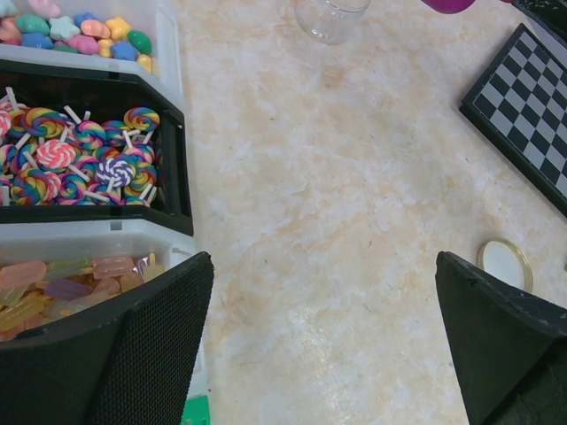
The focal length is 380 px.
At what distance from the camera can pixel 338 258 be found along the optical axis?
398 millimetres

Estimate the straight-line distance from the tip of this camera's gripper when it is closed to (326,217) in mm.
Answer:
265

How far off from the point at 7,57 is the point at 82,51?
87 millimetres

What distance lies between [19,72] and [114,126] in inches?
2.89

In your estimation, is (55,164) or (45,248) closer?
(45,248)

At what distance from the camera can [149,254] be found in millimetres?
314

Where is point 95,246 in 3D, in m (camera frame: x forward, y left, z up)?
(0.278, 0.129, -0.024)

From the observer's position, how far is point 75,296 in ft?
0.95

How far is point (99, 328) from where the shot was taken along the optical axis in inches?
3.17

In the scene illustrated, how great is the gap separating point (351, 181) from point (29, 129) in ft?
0.99

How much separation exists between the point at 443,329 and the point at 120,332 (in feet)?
1.31

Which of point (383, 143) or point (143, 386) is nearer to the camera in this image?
point (143, 386)

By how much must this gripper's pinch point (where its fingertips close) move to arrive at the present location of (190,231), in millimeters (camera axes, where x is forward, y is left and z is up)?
(175, 92, 4)

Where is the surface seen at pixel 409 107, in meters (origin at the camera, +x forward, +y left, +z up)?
(0.520, -0.177, 0.147)

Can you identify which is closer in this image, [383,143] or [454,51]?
[383,143]

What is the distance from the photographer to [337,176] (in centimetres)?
43.5

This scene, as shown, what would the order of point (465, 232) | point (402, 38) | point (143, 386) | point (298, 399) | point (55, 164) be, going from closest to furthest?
1. point (143, 386)
2. point (55, 164)
3. point (298, 399)
4. point (465, 232)
5. point (402, 38)

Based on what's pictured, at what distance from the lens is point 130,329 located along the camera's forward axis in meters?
0.09

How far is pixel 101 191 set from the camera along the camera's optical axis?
315mm

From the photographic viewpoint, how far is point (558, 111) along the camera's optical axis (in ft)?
2.01

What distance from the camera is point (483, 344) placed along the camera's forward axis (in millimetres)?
99

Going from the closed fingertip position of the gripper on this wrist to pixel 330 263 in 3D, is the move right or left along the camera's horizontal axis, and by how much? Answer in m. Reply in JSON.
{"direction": "right", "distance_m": 0.033}

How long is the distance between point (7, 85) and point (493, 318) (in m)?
0.34

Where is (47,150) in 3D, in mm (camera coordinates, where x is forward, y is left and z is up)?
(305, 176, 46)

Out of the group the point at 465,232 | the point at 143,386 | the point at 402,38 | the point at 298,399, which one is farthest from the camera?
the point at 402,38

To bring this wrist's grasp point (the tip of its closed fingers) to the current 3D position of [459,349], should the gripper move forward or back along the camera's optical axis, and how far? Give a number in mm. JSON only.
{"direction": "back", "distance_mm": 31}

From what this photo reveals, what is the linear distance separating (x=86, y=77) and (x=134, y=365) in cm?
27.3
